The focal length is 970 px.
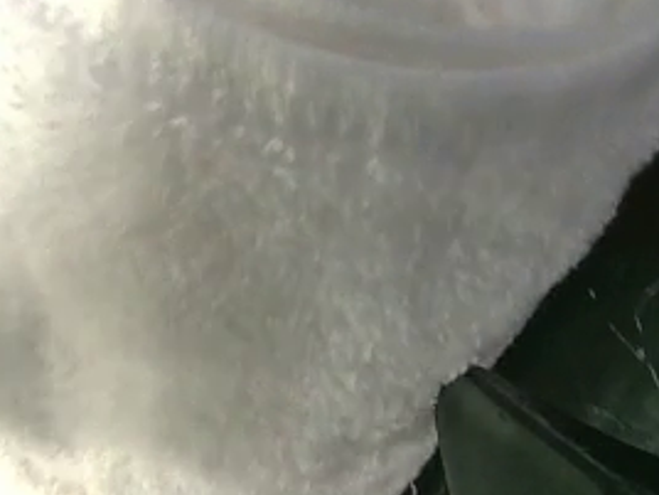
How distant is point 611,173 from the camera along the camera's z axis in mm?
140

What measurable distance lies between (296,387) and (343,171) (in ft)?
0.13

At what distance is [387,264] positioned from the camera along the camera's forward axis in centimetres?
13.3

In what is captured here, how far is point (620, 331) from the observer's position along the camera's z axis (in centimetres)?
18.1

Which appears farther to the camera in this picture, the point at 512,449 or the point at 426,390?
the point at 426,390

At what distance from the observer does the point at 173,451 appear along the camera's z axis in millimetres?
154

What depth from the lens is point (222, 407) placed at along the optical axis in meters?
0.15

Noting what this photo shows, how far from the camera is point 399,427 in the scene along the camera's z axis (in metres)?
0.16

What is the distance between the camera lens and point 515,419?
12.3cm

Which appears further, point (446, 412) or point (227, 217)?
point (446, 412)

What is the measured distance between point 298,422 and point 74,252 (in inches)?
1.75

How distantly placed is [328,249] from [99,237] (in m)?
0.03

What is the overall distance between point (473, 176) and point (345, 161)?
1.7 cm

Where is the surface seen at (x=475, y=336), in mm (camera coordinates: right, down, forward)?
(21, 13, 146)

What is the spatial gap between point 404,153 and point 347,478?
0.220ft

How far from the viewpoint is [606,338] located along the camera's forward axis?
0.18 m

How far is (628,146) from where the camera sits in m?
0.14

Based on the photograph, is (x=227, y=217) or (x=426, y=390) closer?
(x=227, y=217)

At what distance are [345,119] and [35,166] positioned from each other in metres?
0.04

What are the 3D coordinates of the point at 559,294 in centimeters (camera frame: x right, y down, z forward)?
(4.2, 0.9, 18.8)

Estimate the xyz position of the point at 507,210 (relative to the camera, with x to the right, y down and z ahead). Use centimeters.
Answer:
(2.3, -0.5, 13.3)
